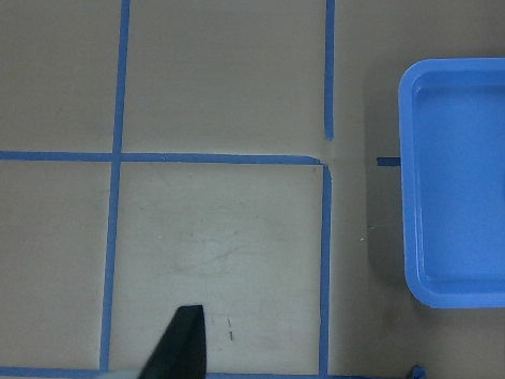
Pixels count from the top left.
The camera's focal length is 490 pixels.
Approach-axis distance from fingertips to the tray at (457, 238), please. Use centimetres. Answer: 38.3
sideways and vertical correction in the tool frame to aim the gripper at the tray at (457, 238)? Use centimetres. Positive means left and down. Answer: (-14.0, 10.3)
